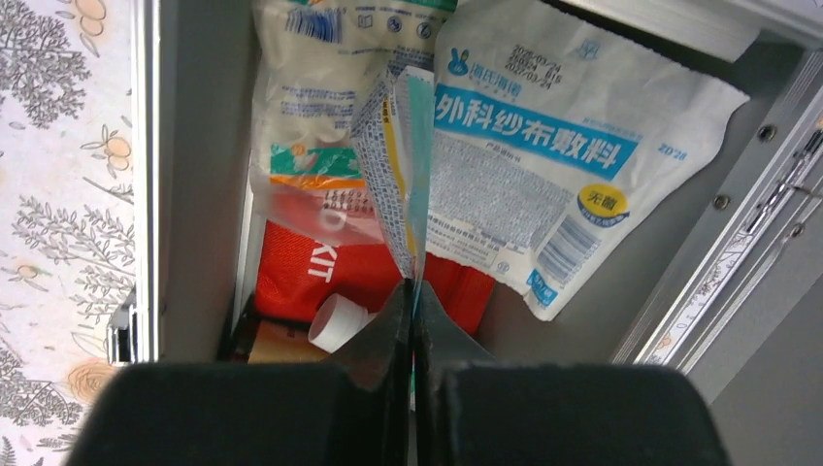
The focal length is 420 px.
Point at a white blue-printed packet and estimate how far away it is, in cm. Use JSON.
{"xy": [581, 123], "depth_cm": 13.7}
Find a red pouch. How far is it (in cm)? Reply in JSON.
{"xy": [310, 271], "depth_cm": 21.8}
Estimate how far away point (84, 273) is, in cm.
22.8
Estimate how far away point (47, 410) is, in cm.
27.1
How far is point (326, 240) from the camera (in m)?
0.202
